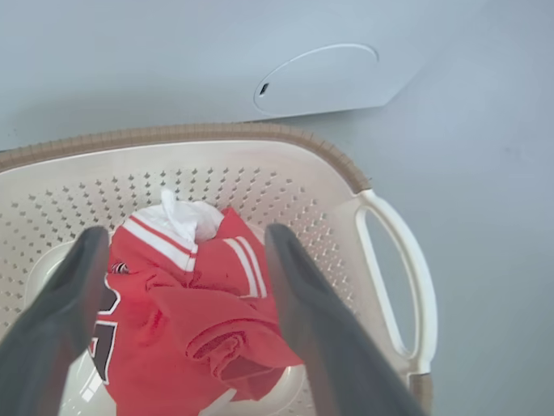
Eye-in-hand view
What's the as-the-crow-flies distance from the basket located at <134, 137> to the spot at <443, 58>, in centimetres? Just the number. 45.2
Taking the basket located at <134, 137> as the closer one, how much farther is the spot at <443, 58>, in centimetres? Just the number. 30.1
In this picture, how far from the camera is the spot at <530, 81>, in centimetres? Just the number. 58.4
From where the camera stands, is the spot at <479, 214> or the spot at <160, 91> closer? spot at <160, 91>
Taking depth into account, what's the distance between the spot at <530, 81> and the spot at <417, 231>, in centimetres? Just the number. 28.5
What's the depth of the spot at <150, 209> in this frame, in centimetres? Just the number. 33.2
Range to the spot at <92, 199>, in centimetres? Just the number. 30.6
